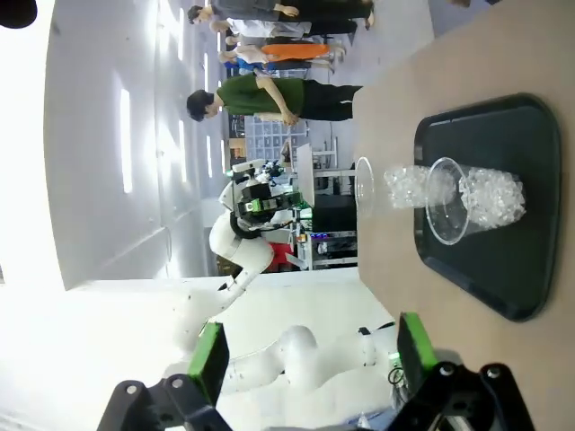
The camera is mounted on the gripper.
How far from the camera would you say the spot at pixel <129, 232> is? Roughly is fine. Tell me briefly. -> It's 9 ft away.
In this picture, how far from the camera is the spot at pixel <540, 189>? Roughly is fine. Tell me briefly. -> It's 1 ft away.
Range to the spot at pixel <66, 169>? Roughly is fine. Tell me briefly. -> 6 ft from the camera.
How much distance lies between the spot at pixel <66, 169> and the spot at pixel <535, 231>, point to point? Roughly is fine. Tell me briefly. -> Straight line: 7 ft.
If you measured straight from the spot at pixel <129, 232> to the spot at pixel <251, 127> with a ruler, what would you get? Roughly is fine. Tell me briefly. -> Around 11 ft, point to point.
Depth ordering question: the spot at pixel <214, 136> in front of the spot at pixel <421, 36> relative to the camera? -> Nope
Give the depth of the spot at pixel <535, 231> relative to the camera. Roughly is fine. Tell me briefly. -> Roughly 1 ft from the viewpoint.
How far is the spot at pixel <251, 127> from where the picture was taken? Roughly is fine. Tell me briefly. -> The camera is 18 ft from the spot at pixel <251, 127>.
